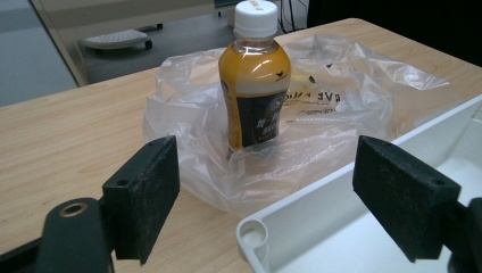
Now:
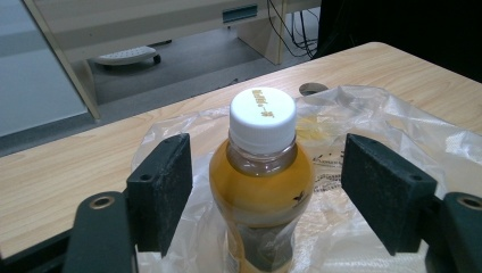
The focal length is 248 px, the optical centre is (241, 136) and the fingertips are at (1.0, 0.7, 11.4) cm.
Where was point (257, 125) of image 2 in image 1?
[253, 14]
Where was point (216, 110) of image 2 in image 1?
[217, 51]
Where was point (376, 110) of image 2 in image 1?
[344, 55]
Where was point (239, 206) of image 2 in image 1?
[239, 80]
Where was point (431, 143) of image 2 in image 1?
[385, 78]
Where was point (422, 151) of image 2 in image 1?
[379, 86]
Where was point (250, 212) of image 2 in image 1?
[247, 83]
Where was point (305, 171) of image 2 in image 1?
[284, 58]
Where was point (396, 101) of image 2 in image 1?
[359, 47]
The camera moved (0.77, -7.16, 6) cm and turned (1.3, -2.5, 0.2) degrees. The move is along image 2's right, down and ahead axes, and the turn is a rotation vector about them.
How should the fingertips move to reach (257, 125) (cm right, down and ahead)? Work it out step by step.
Match in image 1: (253, 14)
Lens distortion: small
Without the rotation = (253, 14) rotated by (-1.3, 2.5, -0.2) degrees = (263, 20)
Disparity in y = 20 - 125 = -105 px
Pixels from centre = 20 - 136 = -116 px
Depth = (focal length * move down - pixels from centre * move ahead) / disparity = (248 * (-7.16) - (-116) * 6) / (-105) = (-1775.68 - (-696)) / (-105) = -1079.68 / (-105) = 10.3 cm
Right of the camera = (x - centre x) * depth / focal length = (257 - 241) * 10.3 / 248 = 0.7 cm
Down from the camera = (y - centre y) * depth / focal length = (125 - 136) * 10.3 / 248 = -0.5 cm
Offset = (right, down, depth) - fingertips = (0.7, -0.5, 10.3) - (1.0, 0.7, 11.4) = (-0.3, -1.2, -1.1) cm
Would closing now pinch that exact spot? maybe
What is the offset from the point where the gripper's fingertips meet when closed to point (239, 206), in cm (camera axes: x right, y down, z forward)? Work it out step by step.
Match in image 1: (239, 80)
Lens distortion: small
Without the rotation = (239, 80) rotated by (-1.3, 2.5, -0.2) degrees = (250, 86)
Disparity in y = 86 - 206 = -120 px
Pixels from centre = 86 - 136 = -50 px
Depth = (focal length * move down - pixels from centre * move ahead) / disparity = (248 * (-7.16) - (-50) * 6) / (-120) = (-1775.68 - (-300)) / (-120) = -1475.68 / (-120) = 12.3 cm
Right of the camera = (x - centre x) * depth / focal length = (239 - 241) * 12.3 / 248 = -0.1 cm
Down from the camera = (y - centre y) * depth / focal length = (206 - 136) * 12.3 / 248 = 3.5 cm
Offset = (right, down, depth) - fingertips = (-0.1, 3.5, 12.3) - (1.0, 0.7, 11.4) = (-1.1, 2.8, 0.9) cm
Would closing now pinch that exact spot? no
